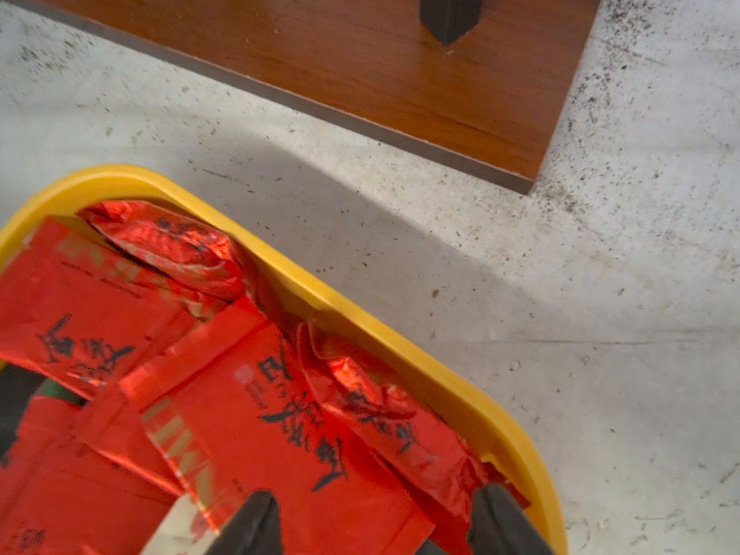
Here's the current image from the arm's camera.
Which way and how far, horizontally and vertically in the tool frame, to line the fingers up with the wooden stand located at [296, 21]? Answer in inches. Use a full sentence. The alignment correction needed for the wooden stand located at [296, 21] in the gripper's own frame is 1.9in to the left and 4.0in up.
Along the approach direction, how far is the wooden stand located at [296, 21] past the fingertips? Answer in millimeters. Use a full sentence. For the fingertips to be even with the wooden stand located at [296, 21], the arm must advance 223mm.
